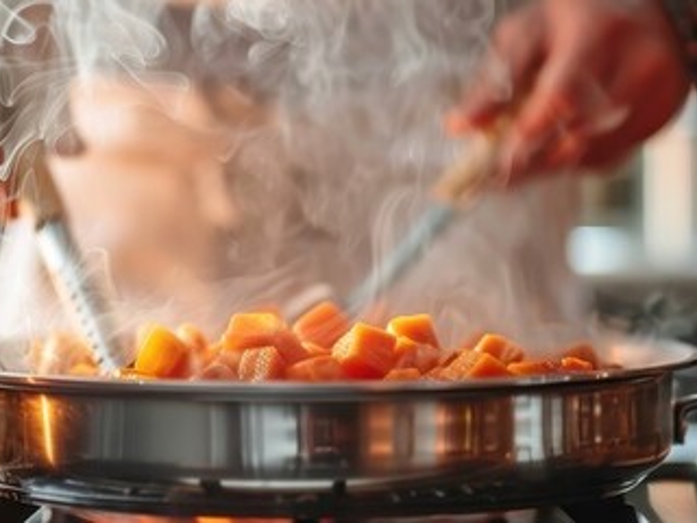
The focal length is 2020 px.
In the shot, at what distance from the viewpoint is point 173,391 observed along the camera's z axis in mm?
863

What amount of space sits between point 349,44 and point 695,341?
153 cm

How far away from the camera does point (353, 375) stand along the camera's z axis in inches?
38.8

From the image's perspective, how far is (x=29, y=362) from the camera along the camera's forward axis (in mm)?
1080

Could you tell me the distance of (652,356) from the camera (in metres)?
1.07

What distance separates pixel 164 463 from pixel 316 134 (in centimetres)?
103

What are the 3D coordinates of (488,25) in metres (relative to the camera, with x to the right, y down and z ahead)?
(0.13, -0.23, 1.95)

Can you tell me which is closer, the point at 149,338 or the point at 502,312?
the point at 149,338

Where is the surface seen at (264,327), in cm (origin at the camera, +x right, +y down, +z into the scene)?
(-4, 3, 101)

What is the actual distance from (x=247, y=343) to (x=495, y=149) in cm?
72

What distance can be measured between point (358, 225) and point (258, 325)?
0.84 metres

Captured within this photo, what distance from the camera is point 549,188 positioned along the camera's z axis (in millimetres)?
1952

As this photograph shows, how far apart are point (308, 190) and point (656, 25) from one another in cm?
37

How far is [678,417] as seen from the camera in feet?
3.48

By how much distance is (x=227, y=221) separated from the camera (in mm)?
1911

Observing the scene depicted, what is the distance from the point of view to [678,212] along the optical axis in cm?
345

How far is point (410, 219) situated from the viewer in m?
1.82

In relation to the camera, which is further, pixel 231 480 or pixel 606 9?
pixel 606 9

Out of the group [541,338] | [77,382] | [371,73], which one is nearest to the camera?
[77,382]

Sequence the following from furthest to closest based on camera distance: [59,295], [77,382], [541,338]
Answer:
[541,338]
[59,295]
[77,382]

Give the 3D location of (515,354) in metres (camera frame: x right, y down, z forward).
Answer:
(0.08, 0.05, 1.04)

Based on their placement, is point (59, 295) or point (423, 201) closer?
point (59, 295)

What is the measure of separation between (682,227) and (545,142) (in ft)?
6.09
